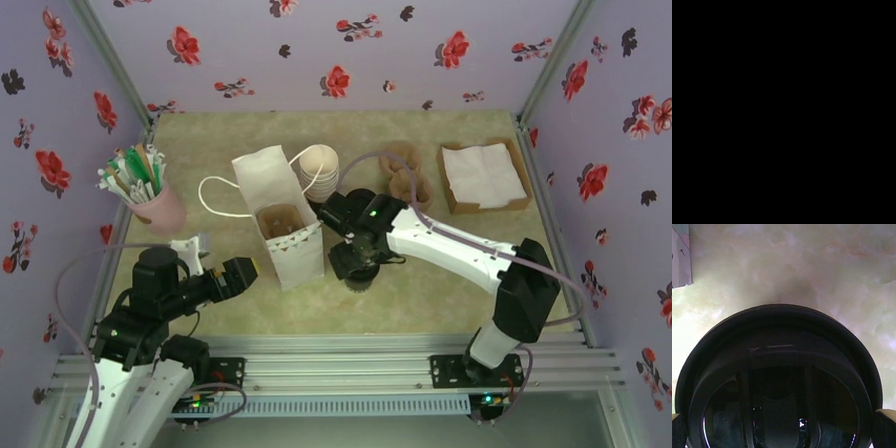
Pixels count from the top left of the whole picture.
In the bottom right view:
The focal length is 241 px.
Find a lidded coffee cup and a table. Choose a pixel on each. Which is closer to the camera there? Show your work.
Lidded coffee cup: at (778, 403), depth ≈ 9.3 cm
Table: at (821, 261), depth ≈ 19.6 cm
Compare the depths: 9.3 < 19.6
Closer: lidded coffee cup
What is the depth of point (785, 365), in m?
0.087
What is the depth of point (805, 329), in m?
0.102
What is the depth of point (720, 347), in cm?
9.9
